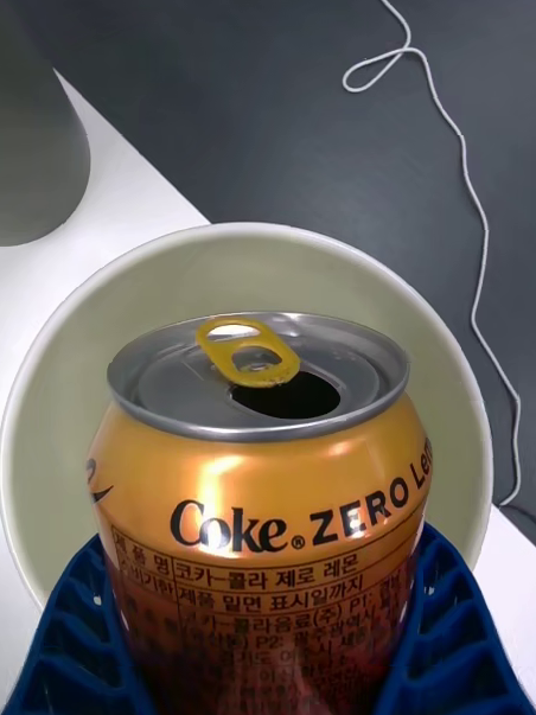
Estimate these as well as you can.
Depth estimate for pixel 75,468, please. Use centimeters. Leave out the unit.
24.0
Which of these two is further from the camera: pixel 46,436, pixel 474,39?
pixel 474,39
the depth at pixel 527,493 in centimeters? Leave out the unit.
49.9
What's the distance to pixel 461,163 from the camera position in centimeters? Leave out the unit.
54.7
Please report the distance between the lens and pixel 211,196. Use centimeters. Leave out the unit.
50.4
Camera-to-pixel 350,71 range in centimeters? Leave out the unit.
54.5
